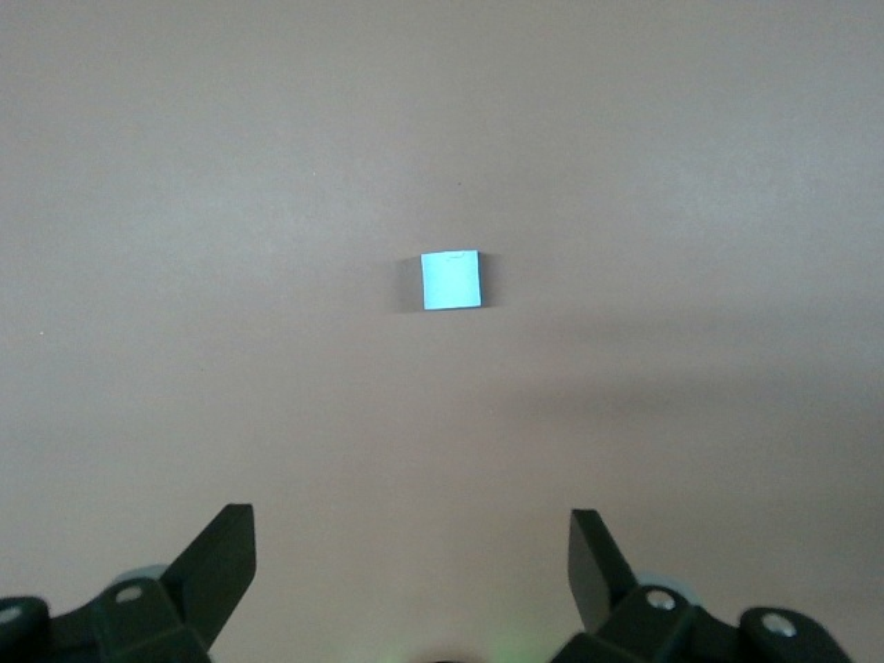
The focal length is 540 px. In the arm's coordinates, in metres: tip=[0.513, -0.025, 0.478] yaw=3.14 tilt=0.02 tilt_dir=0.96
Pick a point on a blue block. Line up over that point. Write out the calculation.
Blue block: pixel (449, 270)
Spot straight below the gripper: (442, 348)
Error right in the image ≈ 0.011 m
Error up in the image ≈ 0.092 m
Image right, in the arm's axes = (cos(yaw), sin(yaw)) = (cos(3.14), sin(3.14)) = (-1.000, 0.002)
Image up, in the arm's axes = (-sin(yaw), cos(yaw)) = (-0.002, -1.000)
Move = error right × image right + error up × image up = 0.011 × (-1.000, 0.002) + 0.092 × (-0.002, -1.000) = (-0.011, -0.092) m
Goal = tip + move = (0.513, -0.025) + (-0.011, -0.092) = (0.502, -0.117) m
Distance to move = √((-0.011)² + (-0.092)²) = 0.093 m
Lined up already (within 0.02 m)? 0.093 ≥ 0.02, so no
